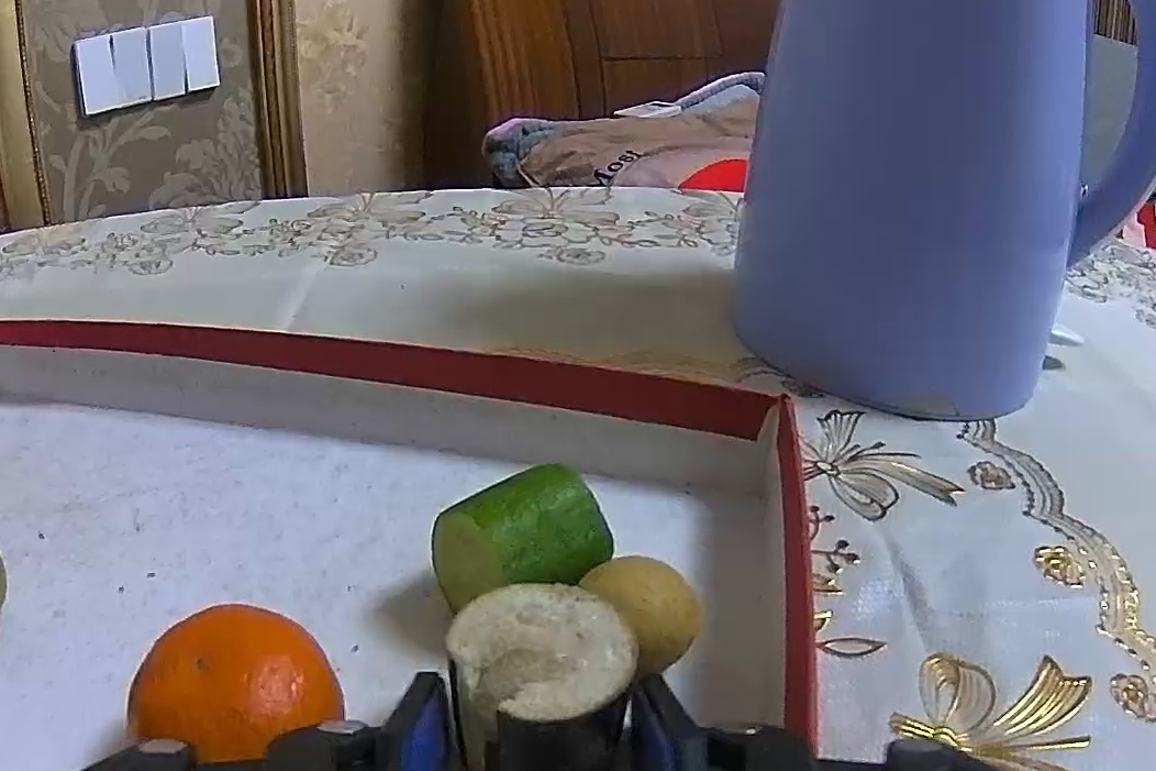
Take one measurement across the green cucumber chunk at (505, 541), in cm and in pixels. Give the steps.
Real span ≈ 4.2 cm
Opposite edges: (432, 566), (600, 510)
Span in the image = sqrt((600 - 432)^2 + (566 - 510)^2) = 177 px
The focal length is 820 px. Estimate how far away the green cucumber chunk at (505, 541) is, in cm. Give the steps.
Depth = focal length * real span / span in the image = 820 * 4.2 / 177 = 19.5 cm
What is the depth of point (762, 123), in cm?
31.3
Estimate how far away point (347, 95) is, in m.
1.01
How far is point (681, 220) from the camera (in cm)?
48.4
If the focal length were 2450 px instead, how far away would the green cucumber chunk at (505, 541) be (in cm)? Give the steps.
Depth = focal length * real span / span in the image = 2450 * 4.2 / 177 = 58.1 cm
